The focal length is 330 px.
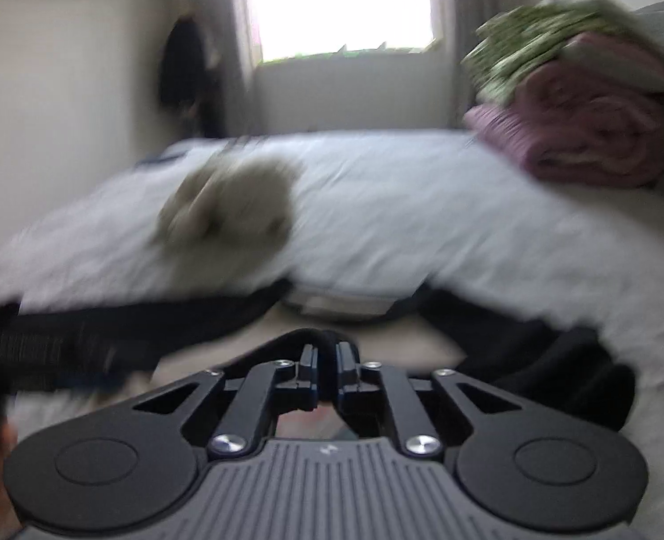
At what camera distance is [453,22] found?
1.578m

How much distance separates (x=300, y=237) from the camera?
0.468m

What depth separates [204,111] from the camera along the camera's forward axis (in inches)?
87.96

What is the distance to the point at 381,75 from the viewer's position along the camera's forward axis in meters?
1.988

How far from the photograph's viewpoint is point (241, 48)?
196.7 centimetres

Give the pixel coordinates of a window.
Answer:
(341,14)

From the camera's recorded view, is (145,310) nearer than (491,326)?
No

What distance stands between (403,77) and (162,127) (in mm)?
1804

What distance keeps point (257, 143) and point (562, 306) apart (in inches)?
52.53

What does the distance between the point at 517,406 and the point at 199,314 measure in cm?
31.0

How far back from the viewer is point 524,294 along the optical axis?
0.306 metres

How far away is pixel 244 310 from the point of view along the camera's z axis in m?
0.313

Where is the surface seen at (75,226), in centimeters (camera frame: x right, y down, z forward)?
(-67.9, -11.4, 67.4)

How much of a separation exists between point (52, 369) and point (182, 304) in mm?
172

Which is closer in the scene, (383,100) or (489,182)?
(489,182)

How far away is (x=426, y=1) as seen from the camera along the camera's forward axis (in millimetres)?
1741

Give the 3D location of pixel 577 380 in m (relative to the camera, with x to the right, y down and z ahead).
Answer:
(0.192, 0.086, 0.194)

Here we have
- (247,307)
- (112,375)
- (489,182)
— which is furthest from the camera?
(489,182)
